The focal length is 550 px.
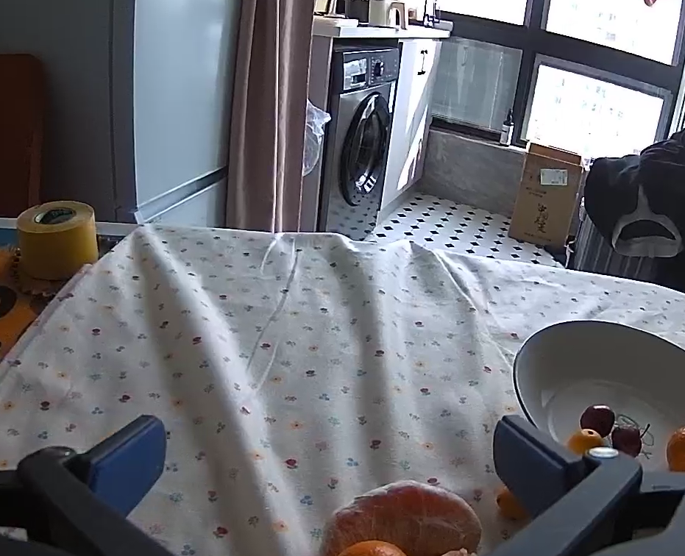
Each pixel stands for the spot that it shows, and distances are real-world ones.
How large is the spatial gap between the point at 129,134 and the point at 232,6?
0.40 m

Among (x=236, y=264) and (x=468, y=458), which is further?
(x=236, y=264)

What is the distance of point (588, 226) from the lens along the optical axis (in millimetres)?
1320

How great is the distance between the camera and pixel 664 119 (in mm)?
2387

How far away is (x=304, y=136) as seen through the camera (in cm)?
151.9

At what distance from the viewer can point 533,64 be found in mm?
2578

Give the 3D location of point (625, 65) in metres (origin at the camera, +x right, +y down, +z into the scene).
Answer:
(1.437, -1.084, 2.367)

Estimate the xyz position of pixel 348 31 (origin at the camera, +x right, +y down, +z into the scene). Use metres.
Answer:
(0.020, -0.757, 1.566)

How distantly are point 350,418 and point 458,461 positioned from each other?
0.252ft

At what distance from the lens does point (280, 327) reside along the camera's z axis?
0.44 meters

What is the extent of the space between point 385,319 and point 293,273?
11.6 centimetres

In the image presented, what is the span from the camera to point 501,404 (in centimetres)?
38.3

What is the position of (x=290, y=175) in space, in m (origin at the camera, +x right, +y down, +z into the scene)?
(-0.136, -0.269, 1.412)

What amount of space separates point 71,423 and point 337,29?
1480 millimetres

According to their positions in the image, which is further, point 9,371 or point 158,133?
point 158,133

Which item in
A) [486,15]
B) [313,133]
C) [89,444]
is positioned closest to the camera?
[89,444]

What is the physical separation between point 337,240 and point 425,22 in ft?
7.69

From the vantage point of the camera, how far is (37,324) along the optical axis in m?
0.38

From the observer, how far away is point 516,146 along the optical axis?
2724mm

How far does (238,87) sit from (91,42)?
1.270ft

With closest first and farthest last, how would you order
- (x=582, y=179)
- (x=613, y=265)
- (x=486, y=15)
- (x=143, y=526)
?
(x=143, y=526) < (x=613, y=265) < (x=582, y=179) < (x=486, y=15)

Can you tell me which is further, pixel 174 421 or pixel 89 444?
pixel 174 421

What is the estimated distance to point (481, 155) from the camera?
2.76 meters
